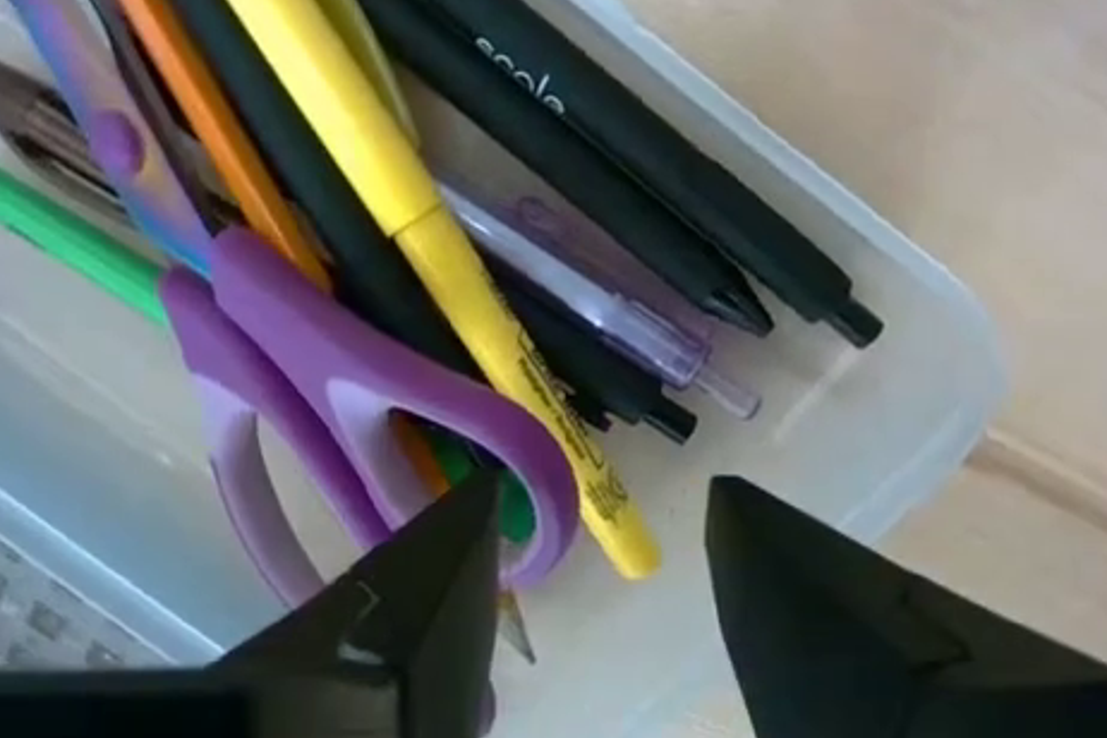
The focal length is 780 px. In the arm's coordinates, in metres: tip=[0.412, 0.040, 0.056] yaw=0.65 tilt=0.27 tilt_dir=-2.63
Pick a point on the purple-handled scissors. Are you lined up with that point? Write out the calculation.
Purple-handled scissors: at (322, 401)
Spot straight below the gripper: (639, 424)
Error right in the image: about -0.044 m
Error up in the image: about 0.012 m
Image right, in the arm's axes = (cos(yaw), sin(yaw)) = (cos(0.65), sin(0.65)) = (0.796, 0.605)
Image up, in the arm's axes = (-sin(yaw), cos(yaw)) = (-0.605, 0.796)
Move = error right * image right + error up * image up = -0.044 * (0.796, 0.605) + 0.012 * (-0.605, 0.796) = (-0.042, -0.017) m
Target = tip + move = (0.412, 0.040) + (-0.042, -0.017) = (0.370, 0.023) m
Distance to move = sqrt((-0.042)^2 + (-0.017)^2) = 0.045 m
Lined up (within 0.02 m)? 0.045 >= 0.02, so no
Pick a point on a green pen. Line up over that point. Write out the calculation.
Green pen: at (49, 221)
Spot straight below the gripper: (639, 424)
Error right in the image: about -0.108 m
Error up in the image: about 0.036 m
Image right, in the arm's axes = (cos(yaw), sin(yaw)) = (cos(0.65), sin(0.65)) = (0.796, 0.605)
Image up, in the arm's axes = (-sin(yaw), cos(yaw)) = (-0.605, 0.796)
Move = error right * image right + error up * image up = -0.108 * (0.796, 0.605) + 0.036 * (-0.605, 0.796) = (-0.108, -0.037) m
Target = tip + move = (0.412, 0.040) + (-0.108, -0.037) = (0.304, 0.003) m
Distance to move = sqrt((-0.108)^2 + (-0.037)^2) = 0.114 m
Already lined up (within 0.02 m)? 0.114 >= 0.02, so no
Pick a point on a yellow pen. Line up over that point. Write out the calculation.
Yellow pen: at (408, 245)
Spot straight below the gripper: (639, 424)
Error right in the image: about -0.032 m
Error up in the image: about 0.034 m
Image right, in the arm's axes = (cos(yaw), sin(yaw)) = (cos(0.65), sin(0.65)) = (0.796, 0.605)
Image up, in the arm's axes = (-sin(yaw), cos(yaw)) = (-0.605, 0.796)
Move = error right * image right + error up * image up = -0.032 * (0.796, 0.605) + 0.034 * (-0.605, 0.796) = (-0.046, 0.008) m
Target = tip + move = (0.412, 0.040) + (-0.046, 0.008) = (0.366, 0.048) m
Distance to move = sqrt((-0.046)^2 + 0.008^2) = 0.047 m
Already lined up (within 0.02 m)? 0.047 >= 0.02, so no
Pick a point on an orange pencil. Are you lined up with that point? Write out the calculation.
Orange pencil: at (209, 113)
Spot straight below the gripper: (639, 424)
Error right in the image: about -0.063 m
Error up in the image: about 0.054 m
Image right, in the arm's axes = (cos(yaw), sin(yaw)) = (cos(0.65), sin(0.65)) = (0.796, 0.605)
Image up, in the arm's axes = (-sin(yaw), cos(yaw)) = (-0.605, 0.796)
Move = error right * image right + error up * image up = -0.063 * (0.796, 0.605) + 0.054 * (-0.605, 0.796) = (-0.083, 0.005) m
Target = tip + move = (0.412, 0.040) + (-0.083, 0.005) = (0.329, 0.045) m
Distance to move = sqrt((-0.083)^2 + 0.005^2) = 0.083 m
Lined up (within 0.02 m)? 0.083 >= 0.02, so no
